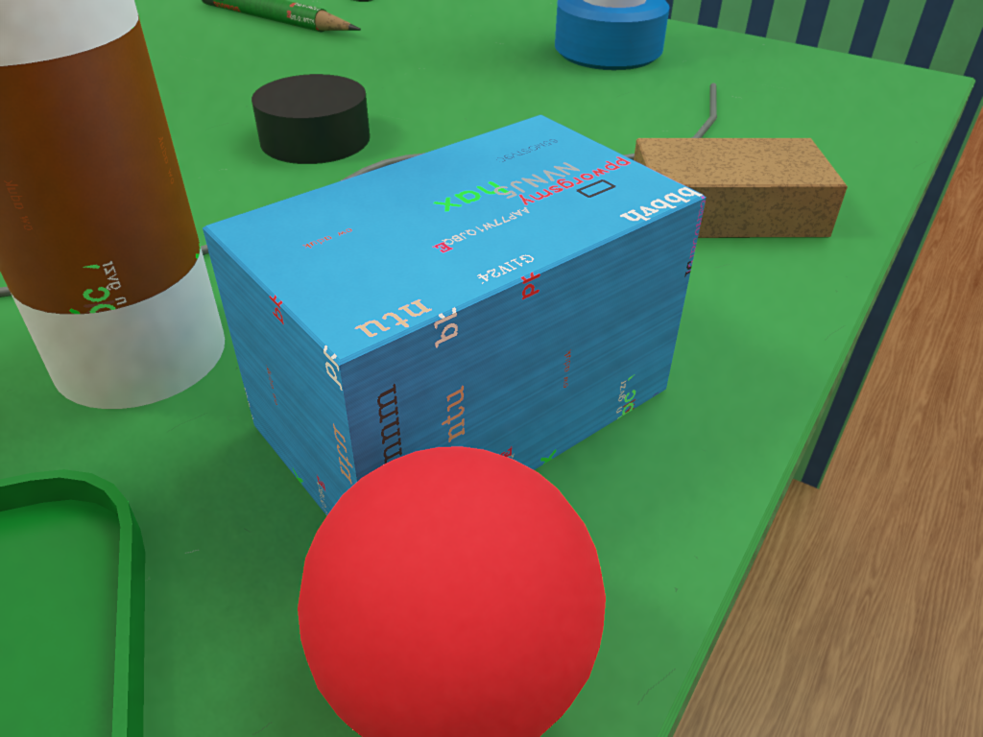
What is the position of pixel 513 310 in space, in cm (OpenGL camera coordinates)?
(0.5, 1.5, -19.8)

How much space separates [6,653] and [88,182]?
4.90 inches

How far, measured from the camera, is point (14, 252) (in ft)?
0.750

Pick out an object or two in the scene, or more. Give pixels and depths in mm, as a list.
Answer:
- box [457,302]: 186 mm
- cap [311,118]: 390 mm

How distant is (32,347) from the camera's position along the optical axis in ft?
0.957

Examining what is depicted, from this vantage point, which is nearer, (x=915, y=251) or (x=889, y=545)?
(x=915, y=251)

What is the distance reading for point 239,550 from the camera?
0.224 metres

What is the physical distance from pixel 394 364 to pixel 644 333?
97 millimetres

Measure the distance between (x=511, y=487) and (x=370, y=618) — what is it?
37 millimetres

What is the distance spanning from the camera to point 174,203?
0.245 metres

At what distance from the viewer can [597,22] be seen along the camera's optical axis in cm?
48.8

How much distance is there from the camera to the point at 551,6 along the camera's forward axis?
24.03 inches

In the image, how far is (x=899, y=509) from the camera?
3.514 feet

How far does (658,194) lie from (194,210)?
235mm

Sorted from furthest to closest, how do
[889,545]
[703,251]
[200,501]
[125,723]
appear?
[889,545] > [703,251] > [200,501] > [125,723]

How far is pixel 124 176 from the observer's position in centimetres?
22.4

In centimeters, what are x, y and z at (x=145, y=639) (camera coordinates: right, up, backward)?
(-8.9, -7.0, -20.3)

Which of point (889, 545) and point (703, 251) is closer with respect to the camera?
point (703, 251)
